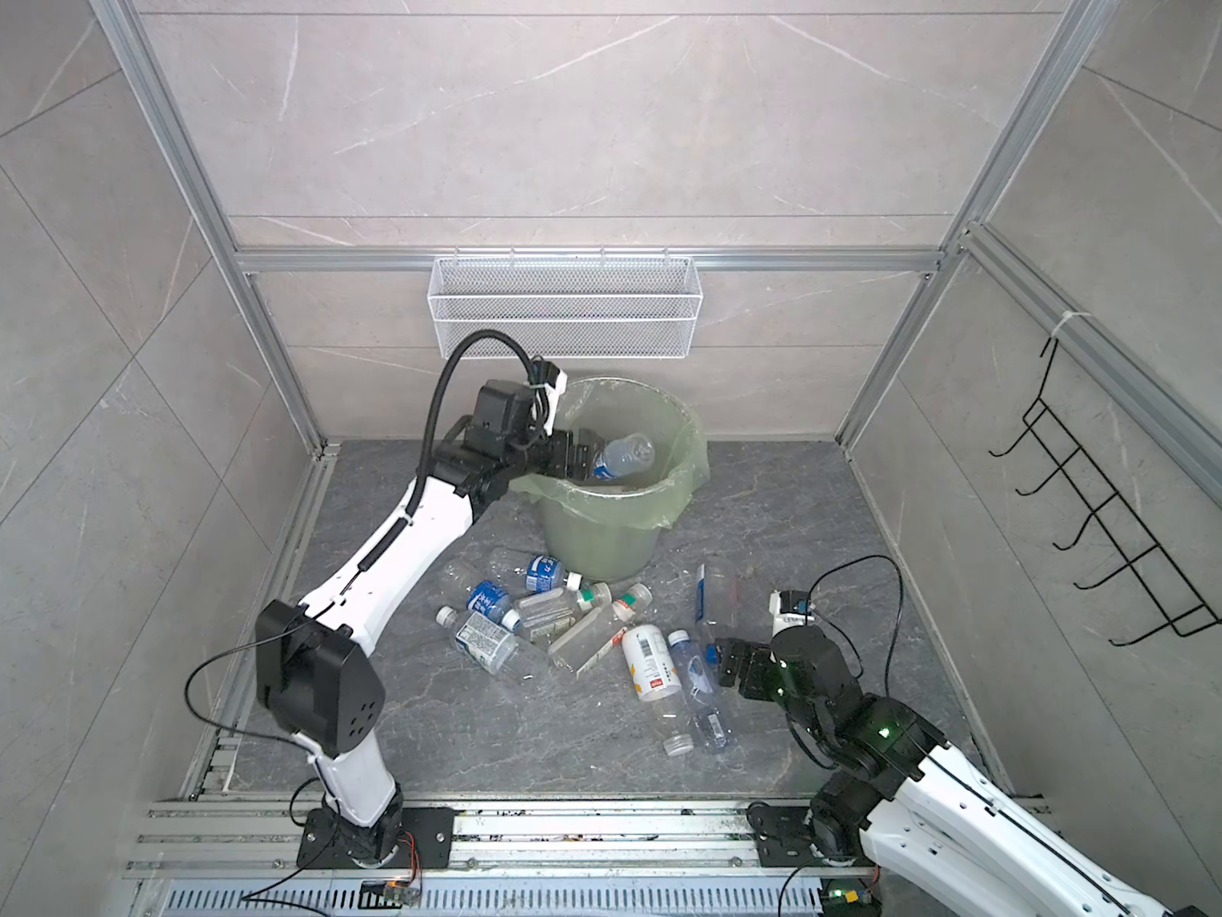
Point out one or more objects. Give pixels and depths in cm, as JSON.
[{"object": "clear bottle green ring cap", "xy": [541, 617], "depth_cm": 90.2}]
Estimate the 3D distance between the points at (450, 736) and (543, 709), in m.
0.145
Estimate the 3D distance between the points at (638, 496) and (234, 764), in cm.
70.8
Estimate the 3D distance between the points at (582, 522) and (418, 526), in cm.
35.2
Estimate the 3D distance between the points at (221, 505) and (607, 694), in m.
0.697
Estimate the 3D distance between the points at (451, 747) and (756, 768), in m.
0.449
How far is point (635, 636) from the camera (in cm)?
87.1
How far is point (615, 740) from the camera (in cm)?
84.0
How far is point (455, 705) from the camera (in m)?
0.871
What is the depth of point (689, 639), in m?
0.907
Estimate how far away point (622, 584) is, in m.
0.996
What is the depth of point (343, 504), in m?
1.123
